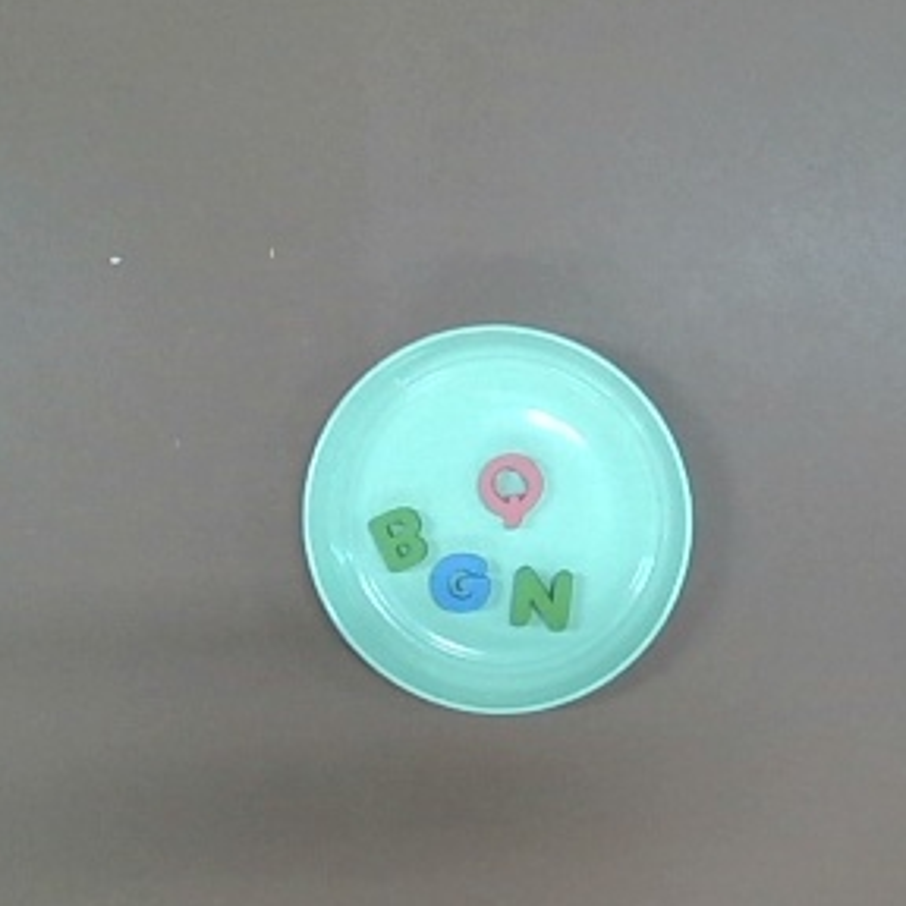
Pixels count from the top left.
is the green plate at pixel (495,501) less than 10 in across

yes

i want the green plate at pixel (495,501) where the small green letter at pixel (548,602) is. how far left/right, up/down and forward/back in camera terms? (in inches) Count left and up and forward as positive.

[-1.1, -2.1, 0.3]

